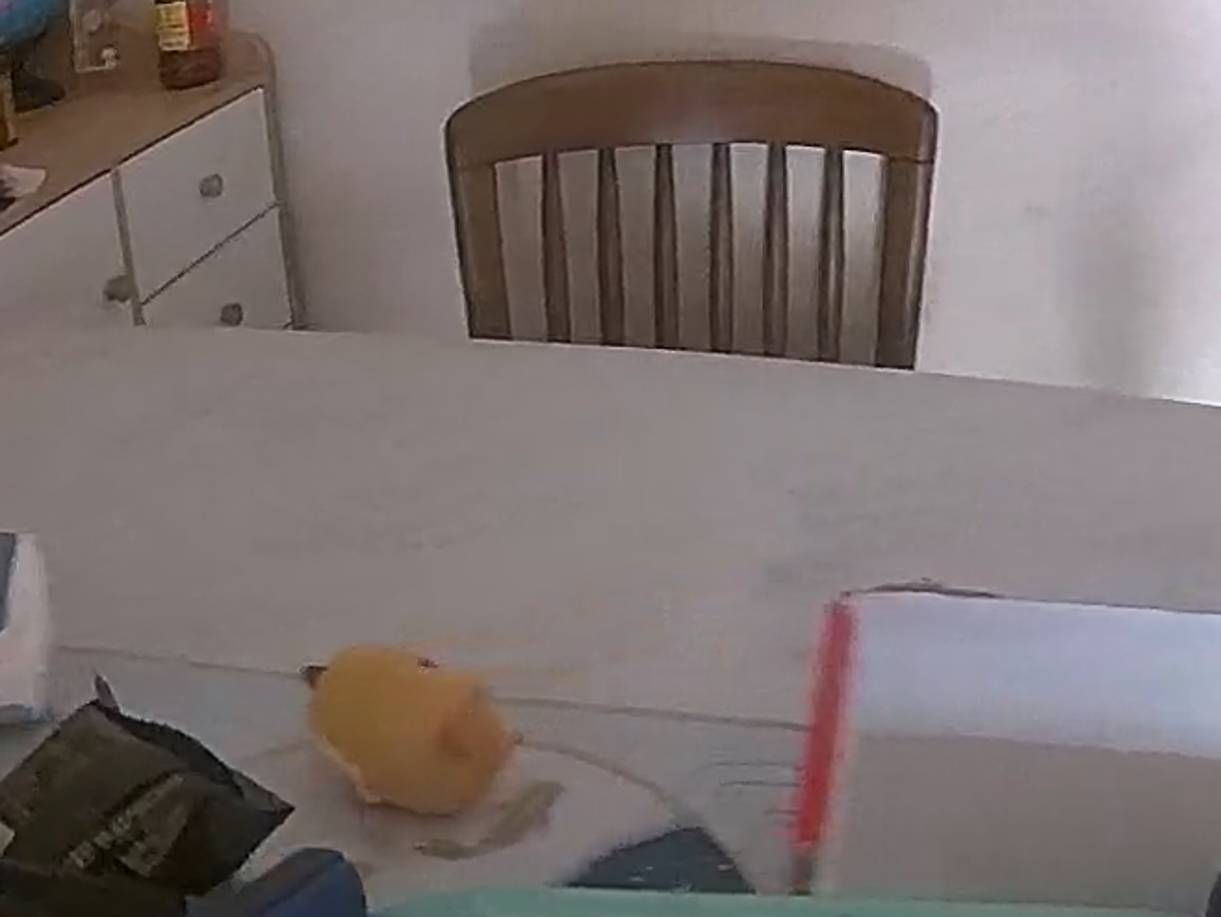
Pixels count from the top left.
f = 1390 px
> I'm about to grab the yellow toy at (416, 732). How wide is it in inches? No need to be exact.
roughly 2 inches
> Report the depth value at the yellow toy at (416, 732). In inches, please. No need to be exact.
It's 16 inches away.
